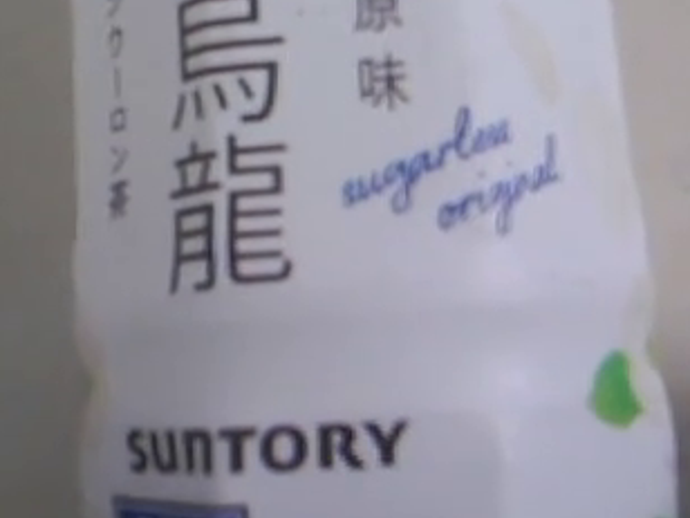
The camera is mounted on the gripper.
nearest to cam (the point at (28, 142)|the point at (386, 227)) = point at (386, 227)
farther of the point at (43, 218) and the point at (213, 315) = point at (43, 218)
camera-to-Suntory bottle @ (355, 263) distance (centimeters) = 9.7
